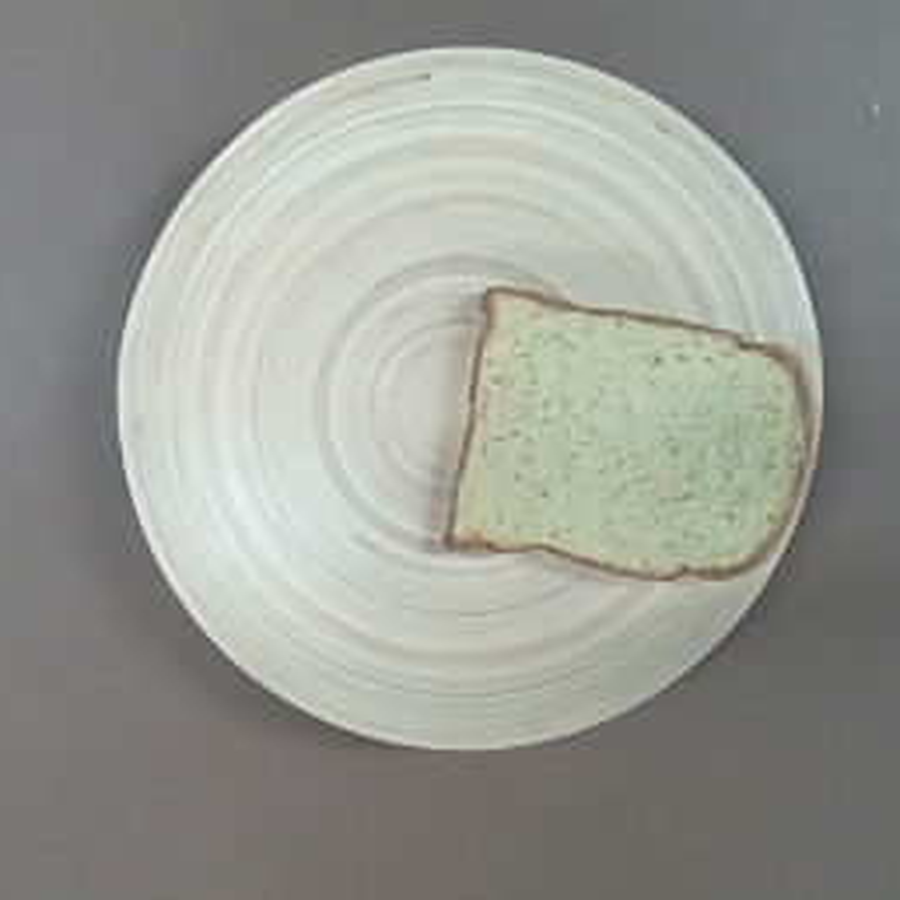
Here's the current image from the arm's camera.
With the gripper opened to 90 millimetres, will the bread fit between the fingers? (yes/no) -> no
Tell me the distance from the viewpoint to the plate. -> 609 millimetres
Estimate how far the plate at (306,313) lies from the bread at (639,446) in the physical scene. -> 157 millimetres
